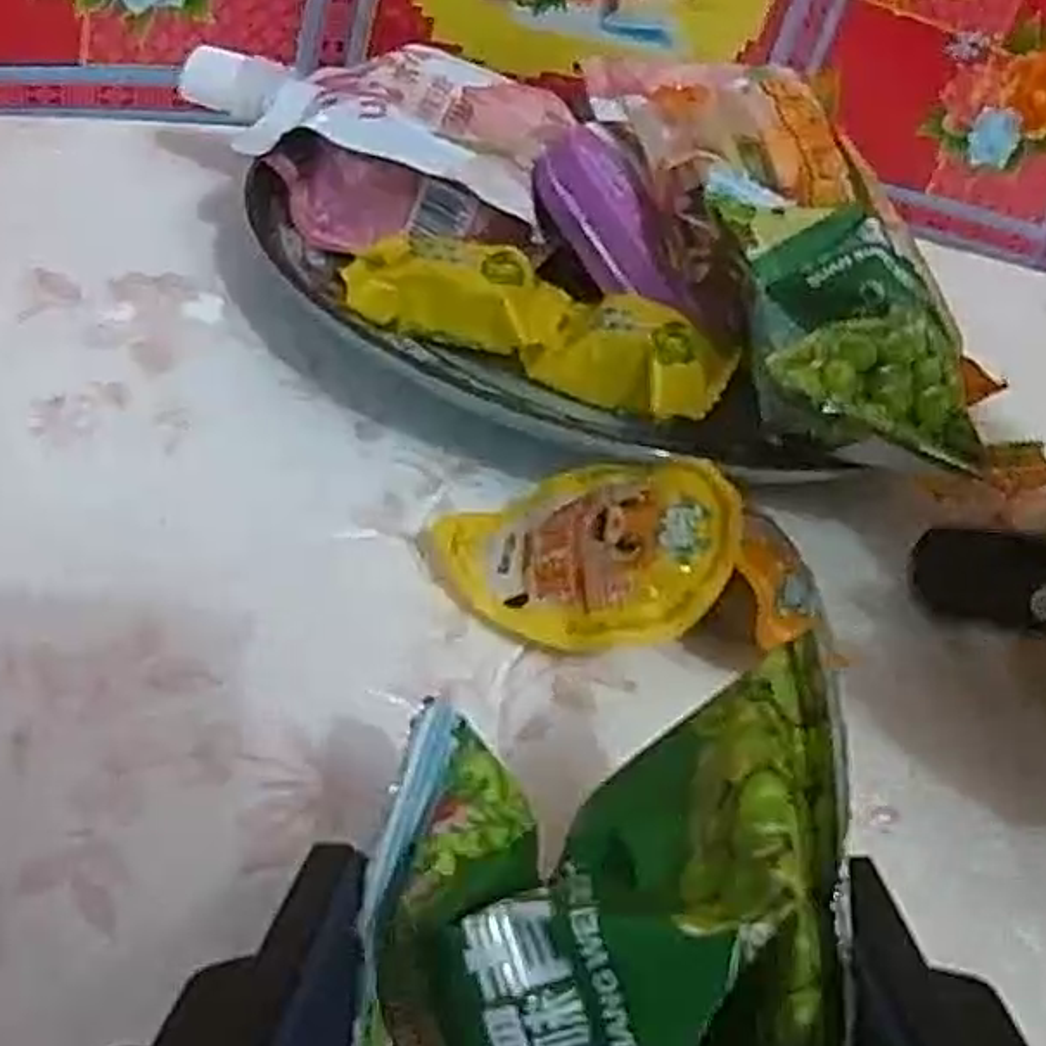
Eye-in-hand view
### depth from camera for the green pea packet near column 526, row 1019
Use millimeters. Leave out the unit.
97

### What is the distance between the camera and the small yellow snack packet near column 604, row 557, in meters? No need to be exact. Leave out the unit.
0.16

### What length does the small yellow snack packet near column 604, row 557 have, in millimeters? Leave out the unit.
47

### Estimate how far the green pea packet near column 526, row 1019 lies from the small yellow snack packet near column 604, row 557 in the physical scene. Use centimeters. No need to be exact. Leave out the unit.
8

